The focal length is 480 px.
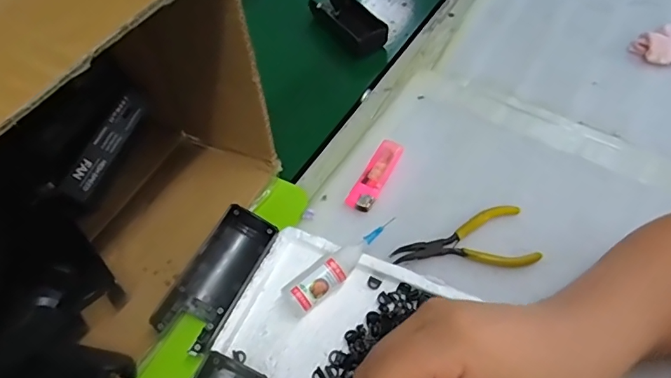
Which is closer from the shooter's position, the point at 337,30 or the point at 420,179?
the point at 420,179

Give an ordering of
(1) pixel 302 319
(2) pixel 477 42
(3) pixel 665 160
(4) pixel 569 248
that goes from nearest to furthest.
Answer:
(1) pixel 302 319
(4) pixel 569 248
(3) pixel 665 160
(2) pixel 477 42

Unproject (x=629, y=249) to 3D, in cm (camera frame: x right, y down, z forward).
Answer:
(17.8, 3.6, 29.1)

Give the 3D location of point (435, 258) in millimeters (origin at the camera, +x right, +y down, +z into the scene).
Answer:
(81, 56, 387)

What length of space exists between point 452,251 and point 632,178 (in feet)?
0.626

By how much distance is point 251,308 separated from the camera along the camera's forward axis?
1.162 ft

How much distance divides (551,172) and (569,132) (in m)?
0.057

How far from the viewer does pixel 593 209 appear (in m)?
0.417

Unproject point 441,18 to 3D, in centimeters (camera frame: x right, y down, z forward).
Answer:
(12.7, -20.5, 57.8)

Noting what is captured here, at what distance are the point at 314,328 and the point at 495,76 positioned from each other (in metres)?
0.331

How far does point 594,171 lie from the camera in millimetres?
442

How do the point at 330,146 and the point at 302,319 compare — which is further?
the point at 330,146

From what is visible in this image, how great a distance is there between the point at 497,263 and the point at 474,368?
0.207 metres

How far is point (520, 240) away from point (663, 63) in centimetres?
28.7

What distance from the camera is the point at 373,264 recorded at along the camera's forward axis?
366 mm

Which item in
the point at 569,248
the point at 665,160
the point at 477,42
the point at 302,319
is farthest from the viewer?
the point at 477,42

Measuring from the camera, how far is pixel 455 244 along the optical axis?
1.291 feet

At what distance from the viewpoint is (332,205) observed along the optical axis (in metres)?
0.420

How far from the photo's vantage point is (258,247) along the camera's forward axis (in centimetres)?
38.9

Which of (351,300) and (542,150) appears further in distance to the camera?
(542,150)

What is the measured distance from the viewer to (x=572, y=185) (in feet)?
1.422

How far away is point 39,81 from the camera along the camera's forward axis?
0.678 ft

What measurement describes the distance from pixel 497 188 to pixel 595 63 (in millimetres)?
215
